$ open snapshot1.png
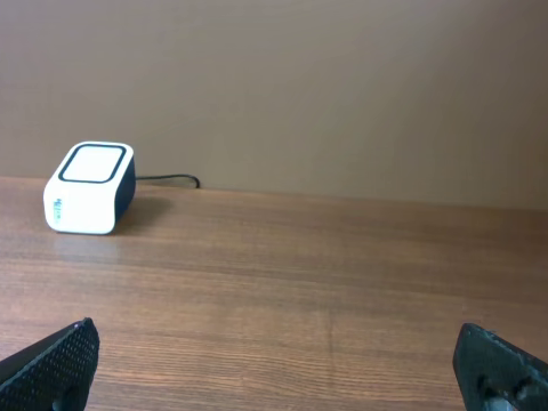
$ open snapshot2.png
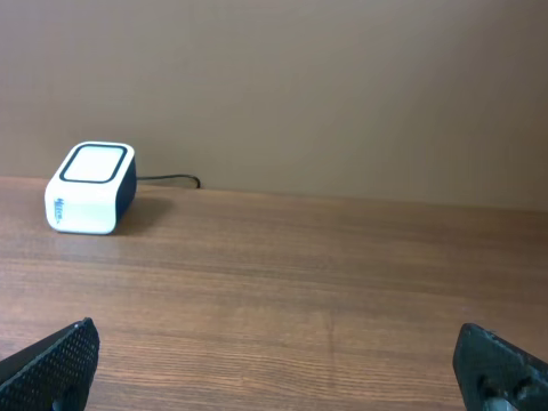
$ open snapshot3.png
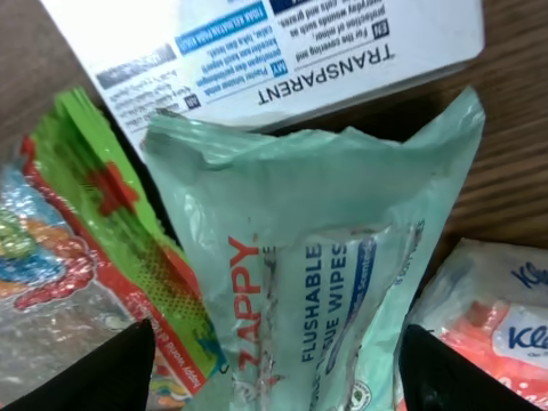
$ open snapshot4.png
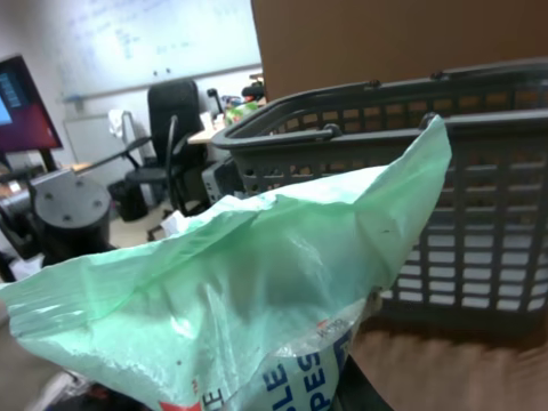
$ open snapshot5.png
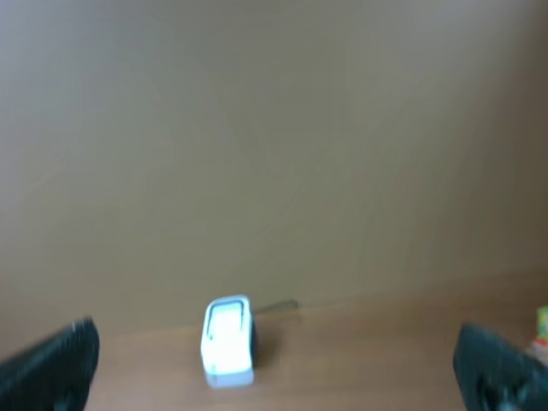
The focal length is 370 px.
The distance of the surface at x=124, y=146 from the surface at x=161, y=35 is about 216 mm.
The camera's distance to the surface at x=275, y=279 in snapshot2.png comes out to 425 mm.
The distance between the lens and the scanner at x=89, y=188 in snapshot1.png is 467 mm.
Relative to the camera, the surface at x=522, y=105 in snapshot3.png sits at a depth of 98 mm.
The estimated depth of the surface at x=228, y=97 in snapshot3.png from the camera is 83 mm.
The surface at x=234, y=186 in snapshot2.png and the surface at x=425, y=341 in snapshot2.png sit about 396 mm from each other.
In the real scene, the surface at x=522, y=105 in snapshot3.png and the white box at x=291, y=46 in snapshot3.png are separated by 67 mm, point to point.
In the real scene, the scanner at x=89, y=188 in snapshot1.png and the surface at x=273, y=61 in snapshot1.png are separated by 314 mm, point to point.
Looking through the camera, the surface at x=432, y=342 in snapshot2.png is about 350 mm away.
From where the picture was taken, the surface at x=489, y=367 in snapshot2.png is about 80 mm away.
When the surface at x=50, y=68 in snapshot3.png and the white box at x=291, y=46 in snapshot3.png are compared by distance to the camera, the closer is the white box at x=291, y=46 in snapshot3.png.
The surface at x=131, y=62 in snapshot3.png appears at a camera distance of 81 mm.
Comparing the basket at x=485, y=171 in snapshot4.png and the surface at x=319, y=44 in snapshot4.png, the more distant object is the surface at x=319, y=44 in snapshot4.png.
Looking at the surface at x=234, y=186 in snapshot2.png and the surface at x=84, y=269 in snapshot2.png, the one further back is the surface at x=234, y=186 in snapshot2.png.
